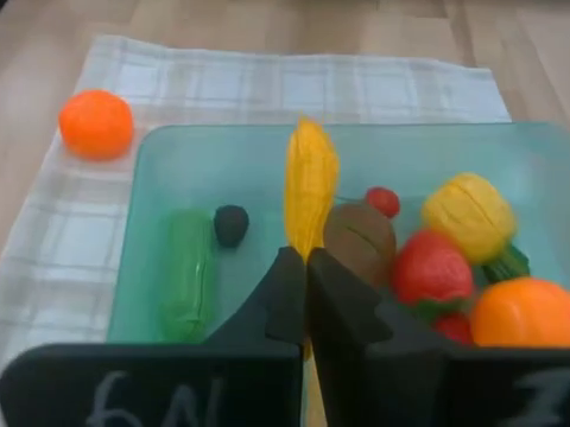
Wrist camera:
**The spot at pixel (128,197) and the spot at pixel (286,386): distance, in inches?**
10.3 in

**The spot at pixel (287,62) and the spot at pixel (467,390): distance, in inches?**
14.1 in

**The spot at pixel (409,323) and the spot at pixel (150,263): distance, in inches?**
6.8 in

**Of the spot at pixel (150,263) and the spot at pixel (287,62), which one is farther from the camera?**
the spot at pixel (287,62)

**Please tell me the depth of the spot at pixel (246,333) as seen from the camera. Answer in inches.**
2.5 in

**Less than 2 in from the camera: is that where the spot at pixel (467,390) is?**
yes

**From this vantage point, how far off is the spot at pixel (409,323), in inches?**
2.6 in

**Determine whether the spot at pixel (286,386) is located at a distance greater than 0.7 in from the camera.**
yes

